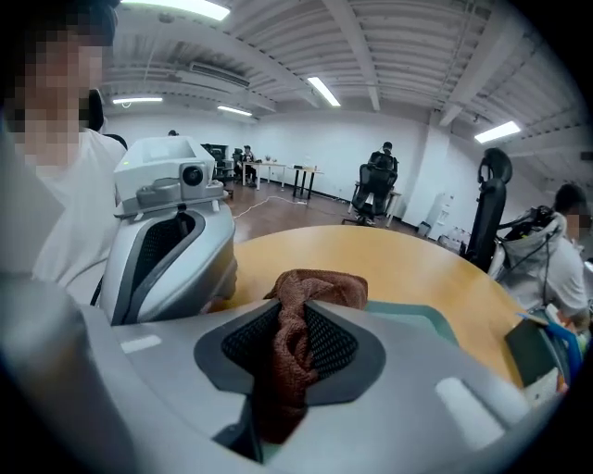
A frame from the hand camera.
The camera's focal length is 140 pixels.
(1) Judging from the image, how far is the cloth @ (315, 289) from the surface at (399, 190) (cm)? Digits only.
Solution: 414.5
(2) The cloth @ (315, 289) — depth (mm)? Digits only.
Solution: 120
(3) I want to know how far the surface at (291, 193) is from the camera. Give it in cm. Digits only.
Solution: 399.1
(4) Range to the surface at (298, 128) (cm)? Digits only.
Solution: 383.7
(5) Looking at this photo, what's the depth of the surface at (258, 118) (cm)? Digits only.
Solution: 436.1
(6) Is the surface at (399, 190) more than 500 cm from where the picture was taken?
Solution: Nope.
